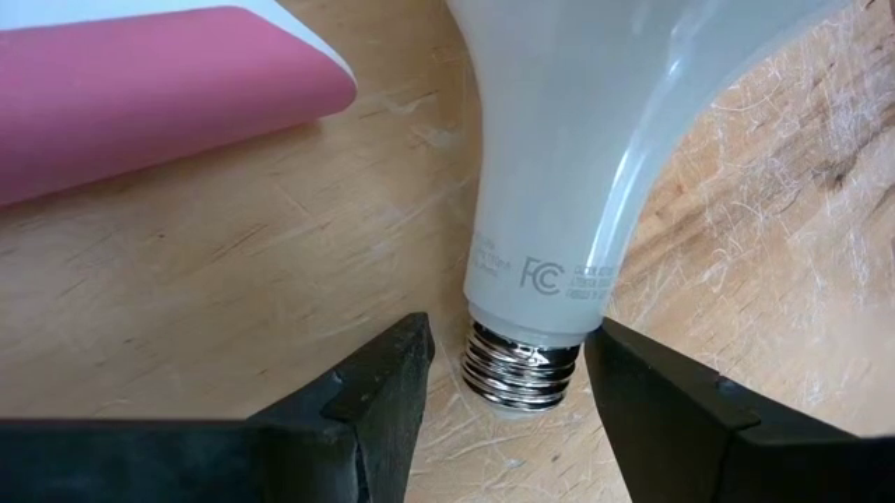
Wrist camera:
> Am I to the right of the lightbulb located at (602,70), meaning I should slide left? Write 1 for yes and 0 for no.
0
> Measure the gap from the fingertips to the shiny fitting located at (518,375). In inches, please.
0.6 in, roughly.
